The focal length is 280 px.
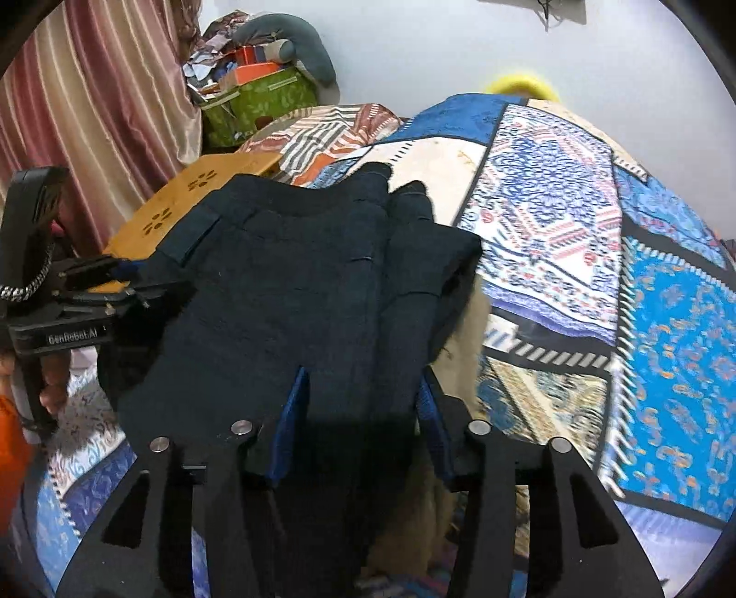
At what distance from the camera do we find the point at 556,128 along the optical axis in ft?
0.825

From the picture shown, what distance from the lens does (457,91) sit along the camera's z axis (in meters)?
0.917

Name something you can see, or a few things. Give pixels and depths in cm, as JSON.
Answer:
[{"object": "patchwork bedspread", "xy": [575, 221], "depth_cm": 20.0}]

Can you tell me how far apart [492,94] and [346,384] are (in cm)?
47.1

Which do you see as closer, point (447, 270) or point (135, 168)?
point (447, 270)

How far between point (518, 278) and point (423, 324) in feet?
0.384

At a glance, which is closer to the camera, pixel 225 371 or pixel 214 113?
pixel 225 371

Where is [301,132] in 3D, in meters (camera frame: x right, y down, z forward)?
(-0.146, -0.431, 0.605)

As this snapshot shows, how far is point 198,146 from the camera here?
3.810 feet

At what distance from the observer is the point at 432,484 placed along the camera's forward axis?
0.097m

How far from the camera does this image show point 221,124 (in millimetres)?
1082

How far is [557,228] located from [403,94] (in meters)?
1.264

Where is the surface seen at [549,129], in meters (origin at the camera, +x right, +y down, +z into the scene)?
(0.241, -0.225, 0.252)

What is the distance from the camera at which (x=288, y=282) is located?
176mm

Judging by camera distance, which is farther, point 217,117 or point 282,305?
point 217,117

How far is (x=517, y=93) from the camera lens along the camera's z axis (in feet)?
2.507

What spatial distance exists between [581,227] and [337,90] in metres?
1.508

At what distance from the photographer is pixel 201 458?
0.060m
